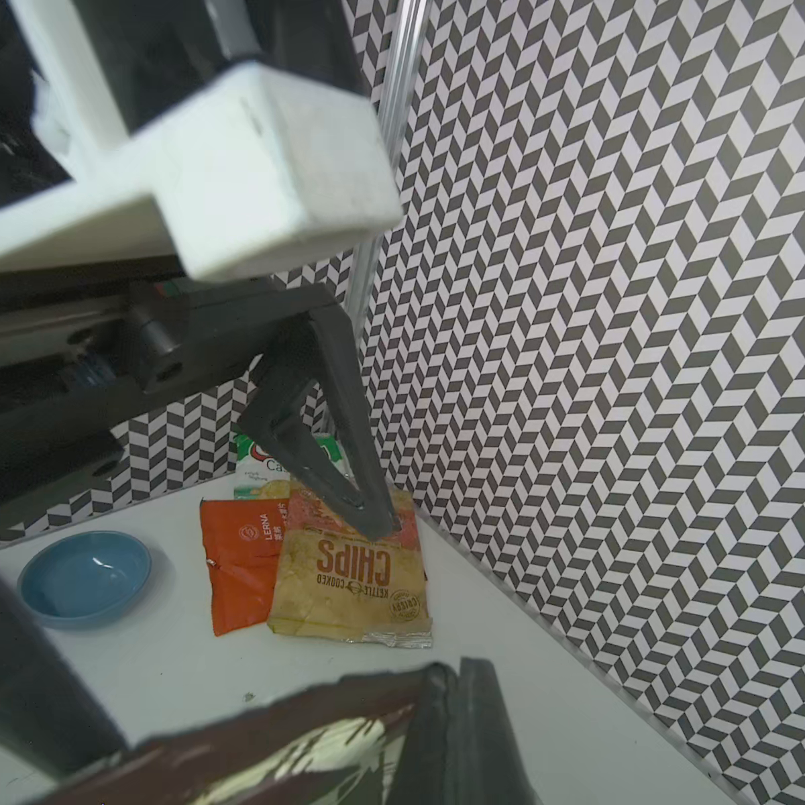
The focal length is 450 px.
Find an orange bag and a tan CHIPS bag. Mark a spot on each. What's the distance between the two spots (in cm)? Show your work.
Orange bag: pixel (243, 526), depth: about 64.0 cm
Tan CHIPS bag: pixel (351, 582), depth: about 61.2 cm
Offset across the image: about 17.1 cm
Depth offset = 64.0 - 61.2 = 2.8 cm
Straight-line distance = sqrt(offset across the image^2 + depth offset^2) = sqrt(17.1^2 + 2.8^2) = 17.3 cm
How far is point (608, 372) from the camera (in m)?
0.559
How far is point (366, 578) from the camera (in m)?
0.628
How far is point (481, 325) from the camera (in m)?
0.659
